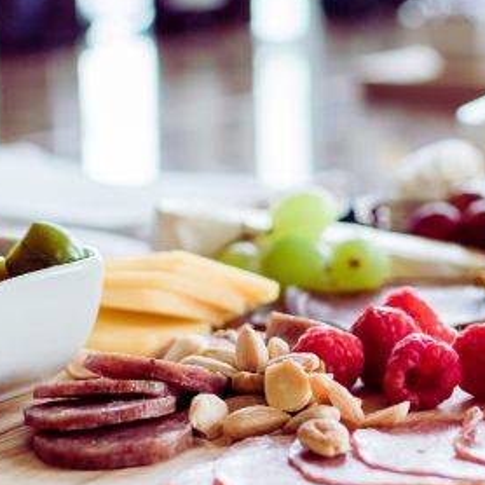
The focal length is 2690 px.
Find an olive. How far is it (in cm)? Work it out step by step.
Pixel: (42, 250)
Edges: (7, 259), (75, 241)
Span in the image = sqrt((75 - 7)^2 + (259 - 241)^2) = 70 px
Actual span ≈ 2.2 cm
Distance = focal length * actual span / span in the image = 2690 * 2.2 / 70 = 84.5 cm
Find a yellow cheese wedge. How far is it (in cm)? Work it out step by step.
Pixel: (161, 304)
Edges: (103, 292), (231, 316)
Span in the image = sqrt((231 - 103)^2 + (316 - 292)^2) = 130 px
Actual span ≈ 4.3 cm
Distance = focal length * actual span / span in the image = 2690 * 4.3 / 130 = 89.0 cm
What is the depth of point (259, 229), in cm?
99.2
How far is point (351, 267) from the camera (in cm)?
96.3
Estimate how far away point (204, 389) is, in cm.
81.6
